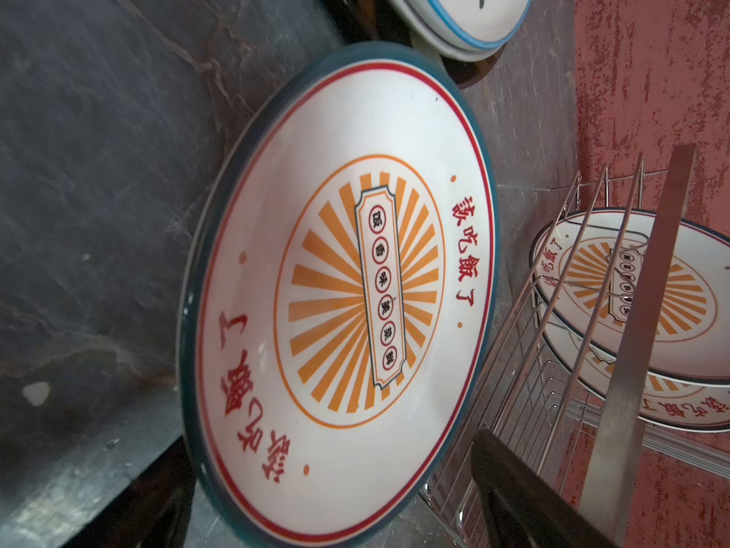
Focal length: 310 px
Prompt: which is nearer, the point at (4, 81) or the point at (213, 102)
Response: point at (4, 81)

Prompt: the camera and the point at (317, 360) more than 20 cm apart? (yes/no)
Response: no

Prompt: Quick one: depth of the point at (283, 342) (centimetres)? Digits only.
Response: 11.5

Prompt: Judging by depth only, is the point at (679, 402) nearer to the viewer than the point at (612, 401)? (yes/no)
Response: no

